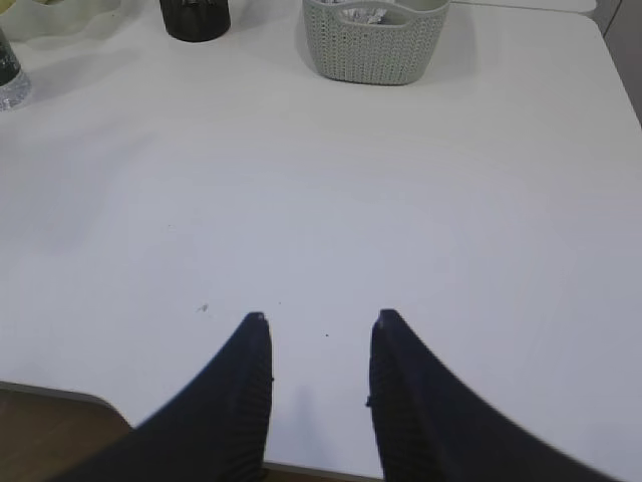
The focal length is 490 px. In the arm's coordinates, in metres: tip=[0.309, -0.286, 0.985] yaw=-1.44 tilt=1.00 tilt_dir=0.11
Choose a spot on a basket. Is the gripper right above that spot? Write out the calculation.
Basket: at (388, 52)
Spot straight below the gripper: (303, 454)
Offset right in the picture ≈ 0.086 m
Offset up in the picture ≈ 0.370 m
Picture right, in the arm's axes = (cos(yaw), sin(yaw)) = (cos(-1.44), sin(-1.44)) = (0.130, -0.991)
Picture up, in the arm's axes = (-sin(yaw), cos(yaw)) = (0.991, 0.130)
Move = offset right × picture right + offset up × picture up = 0.086 × (0.130, -0.991) + 0.370 × (0.991, 0.130) = (0.378, -0.037) m
Target = tip + move = (0.309, -0.286) + (0.378, -0.037) = (0.687, -0.323) m
Length of the move = √(0.378² + (-0.037)²) = 0.380 m
Lined up (within 0.02 m)? 0.380 ≥ 0.02, so no
